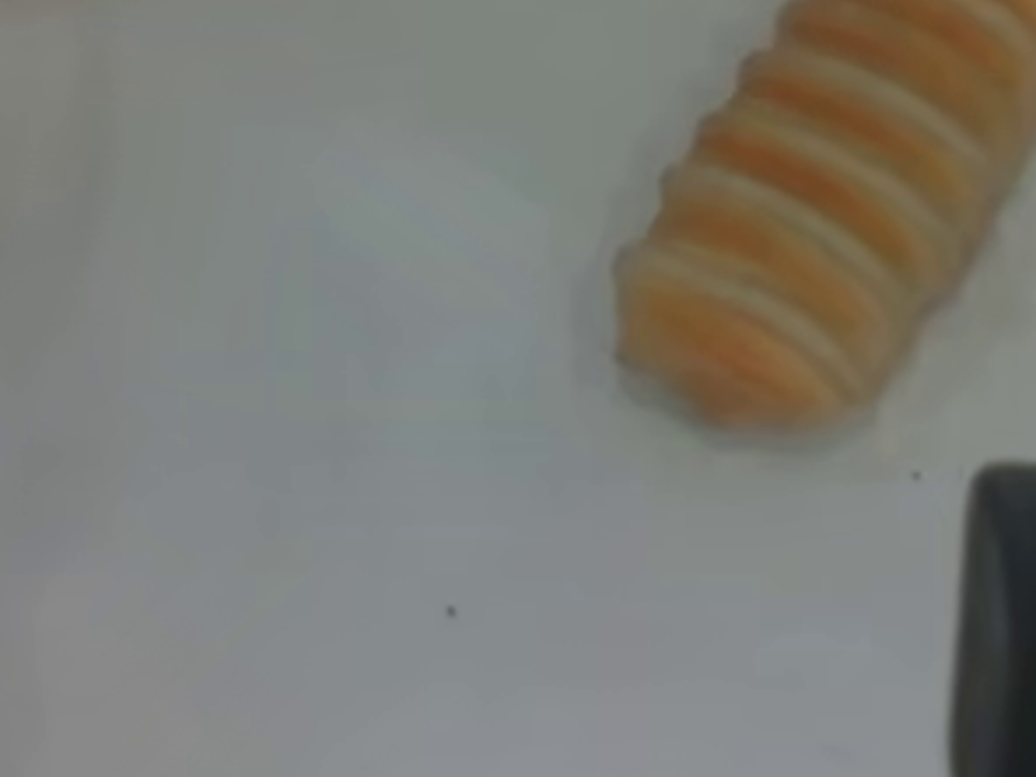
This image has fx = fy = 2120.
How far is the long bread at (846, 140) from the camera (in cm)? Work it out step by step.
Real span ≈ 6.3 cm
Edge pixels: (743, 71), (985, 233)
Apparent span = √((985 − 743)² + (233 − 71)²) = 291 px
Distance = focal length × real span / apparent span = 2120 × 6.3 / 291 = 45.9 cm
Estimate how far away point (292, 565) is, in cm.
46.1
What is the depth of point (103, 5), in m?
0.53
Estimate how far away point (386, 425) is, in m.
0.47
